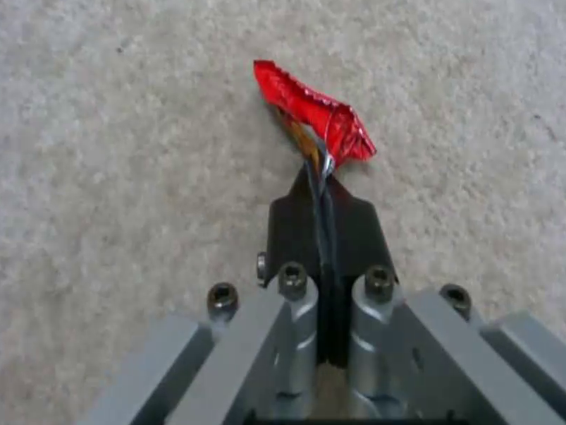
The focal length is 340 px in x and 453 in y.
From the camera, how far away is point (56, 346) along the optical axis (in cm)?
10.2

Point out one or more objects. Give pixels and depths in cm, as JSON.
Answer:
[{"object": "crumpled red wrapper", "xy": [311, 111], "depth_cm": 13.0}]

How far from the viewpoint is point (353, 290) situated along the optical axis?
0.093m

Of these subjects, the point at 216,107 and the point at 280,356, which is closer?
the point at 280,356

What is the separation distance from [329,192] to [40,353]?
0.095 meters

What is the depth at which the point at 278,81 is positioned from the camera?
13.2cm

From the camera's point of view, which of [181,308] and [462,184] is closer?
[181,308]

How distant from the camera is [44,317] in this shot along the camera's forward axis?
10.4 centimetres

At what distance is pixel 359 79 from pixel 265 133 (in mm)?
48

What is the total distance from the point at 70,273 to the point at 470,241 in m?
0.143

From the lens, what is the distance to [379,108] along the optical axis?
0.146 m

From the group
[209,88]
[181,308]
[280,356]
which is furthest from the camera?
[209,88]

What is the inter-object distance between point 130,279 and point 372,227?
0.078 meters

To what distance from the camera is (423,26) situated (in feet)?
0.547

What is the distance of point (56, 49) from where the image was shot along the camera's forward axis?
13.1cm

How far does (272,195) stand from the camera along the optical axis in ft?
0.419

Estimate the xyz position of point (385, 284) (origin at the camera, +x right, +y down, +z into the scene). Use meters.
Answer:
(0.027, 0.014, 0.090)

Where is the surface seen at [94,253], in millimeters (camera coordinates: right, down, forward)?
(-61, 10, 112)
